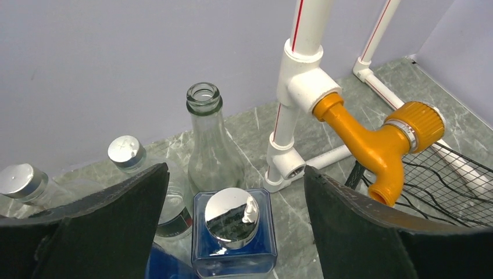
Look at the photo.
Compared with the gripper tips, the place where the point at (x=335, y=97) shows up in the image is higher.
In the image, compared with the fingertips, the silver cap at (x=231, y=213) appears lower.
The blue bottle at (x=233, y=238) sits 41 millimeters from the gripper's fingertips.
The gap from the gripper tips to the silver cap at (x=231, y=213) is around 27 millimeters.
